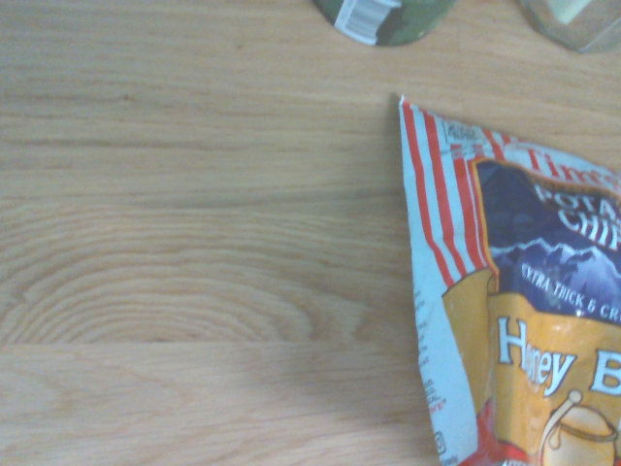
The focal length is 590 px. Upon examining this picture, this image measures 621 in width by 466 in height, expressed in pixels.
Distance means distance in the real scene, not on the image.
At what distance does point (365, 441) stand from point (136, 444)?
0.08 m

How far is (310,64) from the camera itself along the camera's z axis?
250 mm

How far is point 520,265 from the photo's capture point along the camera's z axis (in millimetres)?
187

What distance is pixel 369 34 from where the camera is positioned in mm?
251

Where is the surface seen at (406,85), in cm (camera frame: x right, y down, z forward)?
(4.2, -6.5, 25.9)

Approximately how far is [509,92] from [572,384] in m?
0.14

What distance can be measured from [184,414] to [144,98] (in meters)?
0.12

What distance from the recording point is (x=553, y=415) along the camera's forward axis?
6.88 inches

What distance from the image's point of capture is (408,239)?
9.60 inches

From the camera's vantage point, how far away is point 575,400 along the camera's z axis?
0.576 ft

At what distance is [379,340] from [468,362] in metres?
0.05

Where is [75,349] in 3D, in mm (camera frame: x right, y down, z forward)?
(-81, 40, 204)

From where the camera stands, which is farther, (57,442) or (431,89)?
(431,89)

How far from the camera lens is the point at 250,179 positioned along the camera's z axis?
0.763ft

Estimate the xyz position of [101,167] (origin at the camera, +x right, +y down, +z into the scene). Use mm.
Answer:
(-77, -25, 220)

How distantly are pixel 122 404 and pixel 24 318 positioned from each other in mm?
44

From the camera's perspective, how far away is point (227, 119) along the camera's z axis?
9.27 inches

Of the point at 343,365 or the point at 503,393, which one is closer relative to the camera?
the point at 503,393

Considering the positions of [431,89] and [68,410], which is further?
[431,89]

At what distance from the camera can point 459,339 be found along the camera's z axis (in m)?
0.19

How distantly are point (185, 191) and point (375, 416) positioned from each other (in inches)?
4.41
